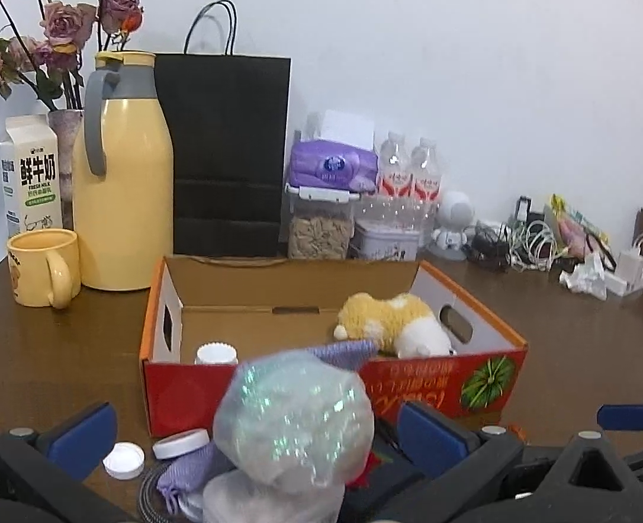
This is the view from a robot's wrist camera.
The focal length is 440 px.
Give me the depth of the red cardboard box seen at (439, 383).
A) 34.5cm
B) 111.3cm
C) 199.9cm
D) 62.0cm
A)
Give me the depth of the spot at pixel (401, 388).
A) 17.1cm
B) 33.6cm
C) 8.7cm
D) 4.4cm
B)
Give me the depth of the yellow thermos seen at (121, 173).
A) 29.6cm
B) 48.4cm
B)
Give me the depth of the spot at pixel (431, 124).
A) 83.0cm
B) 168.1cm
A)
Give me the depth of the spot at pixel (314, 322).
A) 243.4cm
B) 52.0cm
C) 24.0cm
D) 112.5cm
B)
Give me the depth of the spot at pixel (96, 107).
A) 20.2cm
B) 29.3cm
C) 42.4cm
C)
